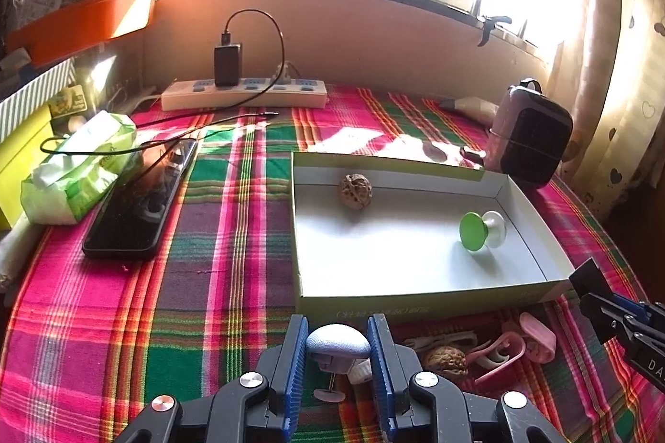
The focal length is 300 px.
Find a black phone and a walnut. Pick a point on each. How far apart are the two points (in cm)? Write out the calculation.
Black phone: pixel (128, 224), depth ≈ 19.1 cm
Walnut: pixel (354, 187), depth ≈ 23.6 cm
Offset in the image plane ≈ 18.2 cm
Depth offset = 23.6 - 19.1 = 4.5 cm
Straight-line distance = sqrt(offset in the image plane^2 + depth offset^2) = sqrt(18.2^2 + 4.5^2) = 18.7 cm
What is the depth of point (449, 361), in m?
0.15
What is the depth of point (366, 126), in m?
0.38
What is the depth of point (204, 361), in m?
0.15
